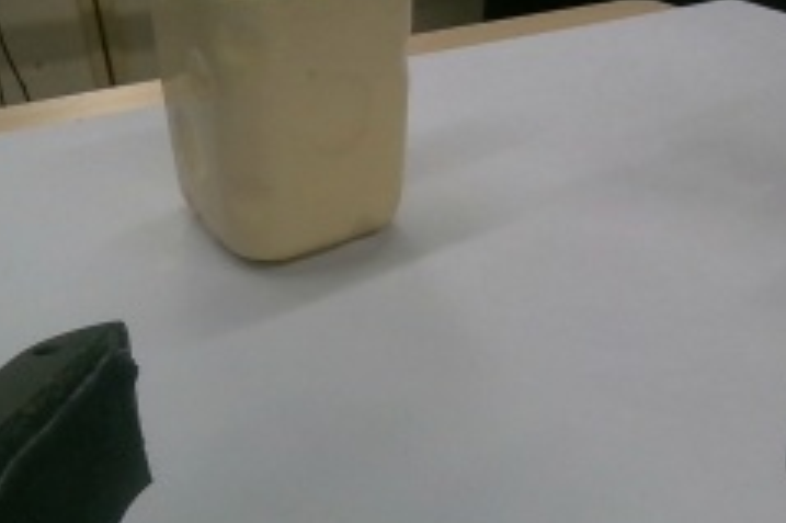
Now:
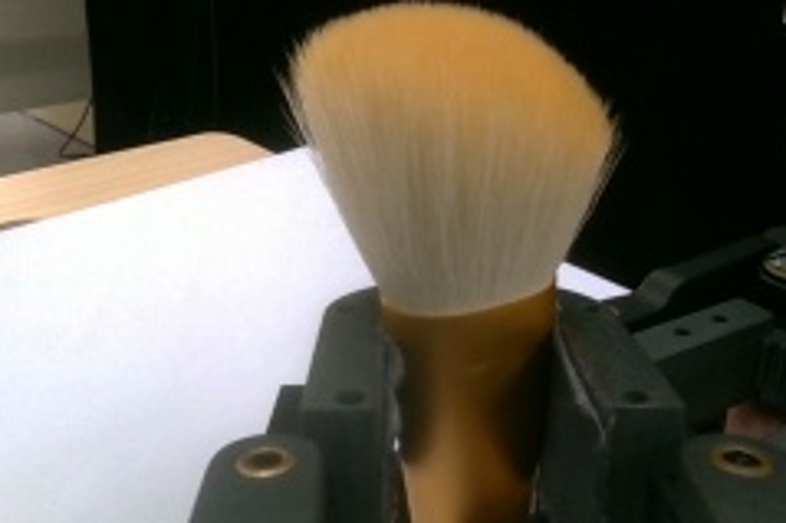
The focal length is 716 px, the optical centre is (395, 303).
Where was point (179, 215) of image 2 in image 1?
[636, 35]
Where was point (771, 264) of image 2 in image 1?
moved
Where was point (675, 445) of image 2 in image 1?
on the gripper
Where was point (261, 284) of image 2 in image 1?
[717, 74]
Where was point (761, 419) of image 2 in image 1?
out of view
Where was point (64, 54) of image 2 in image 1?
out of view
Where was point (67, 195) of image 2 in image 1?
[539, 31]
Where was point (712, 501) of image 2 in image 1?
on the gripper
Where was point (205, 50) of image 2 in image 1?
out of view
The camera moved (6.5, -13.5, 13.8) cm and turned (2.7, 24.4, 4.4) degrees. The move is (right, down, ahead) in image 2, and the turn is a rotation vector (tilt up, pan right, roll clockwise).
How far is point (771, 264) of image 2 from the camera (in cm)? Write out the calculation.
Same point in image 1: it moved, so can't triangulate
Estimated depth ≈ 15.5 cm
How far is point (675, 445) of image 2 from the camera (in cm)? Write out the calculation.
Same point in image 1: it moves with the camera, so can't triangulate
Estimated depth ≈ 7.0 cm
